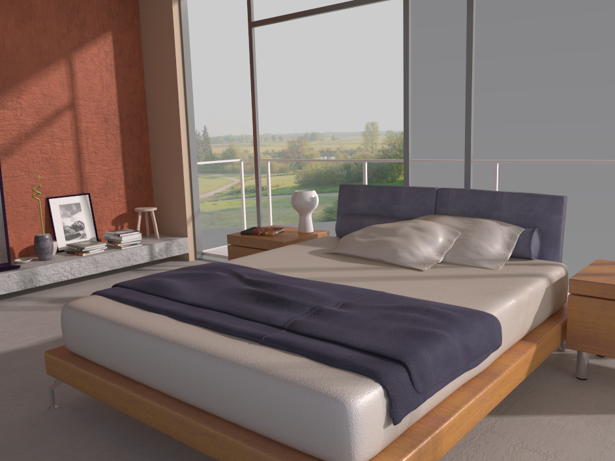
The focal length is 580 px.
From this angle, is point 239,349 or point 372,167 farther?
point 372,167

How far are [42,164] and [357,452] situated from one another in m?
4.91

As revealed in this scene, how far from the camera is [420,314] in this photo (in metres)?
2.42

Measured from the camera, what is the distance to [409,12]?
174 inches

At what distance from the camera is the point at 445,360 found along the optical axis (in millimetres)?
2126

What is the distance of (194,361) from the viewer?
7.22ft

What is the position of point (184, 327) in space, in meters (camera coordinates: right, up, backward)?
(-0.52, -0.41, -2.46)

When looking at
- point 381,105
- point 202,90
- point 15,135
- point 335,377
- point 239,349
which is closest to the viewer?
point 335,377

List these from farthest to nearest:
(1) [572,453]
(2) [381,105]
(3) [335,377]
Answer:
(2) [381,105], (1) [572,453], (3) [335,377]

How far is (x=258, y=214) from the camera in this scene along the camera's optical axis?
5.81 metres

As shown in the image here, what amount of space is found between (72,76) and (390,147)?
1940 cm

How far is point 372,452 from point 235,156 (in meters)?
21.7

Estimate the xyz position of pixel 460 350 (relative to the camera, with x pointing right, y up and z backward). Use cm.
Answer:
(58, -46, -221)

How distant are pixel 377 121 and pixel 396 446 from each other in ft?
74.5

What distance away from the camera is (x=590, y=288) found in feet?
9.84

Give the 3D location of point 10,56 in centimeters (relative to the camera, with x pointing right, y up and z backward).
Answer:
(-275, 162, -532)

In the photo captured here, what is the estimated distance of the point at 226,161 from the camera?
6.73 m

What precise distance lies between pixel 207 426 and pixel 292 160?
177 inches

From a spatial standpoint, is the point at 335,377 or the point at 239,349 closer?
the point at 335,377

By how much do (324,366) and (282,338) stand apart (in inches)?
10.2

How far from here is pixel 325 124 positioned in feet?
77.2

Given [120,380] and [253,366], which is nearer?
[253,366]

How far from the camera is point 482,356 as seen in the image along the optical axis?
7.91ft
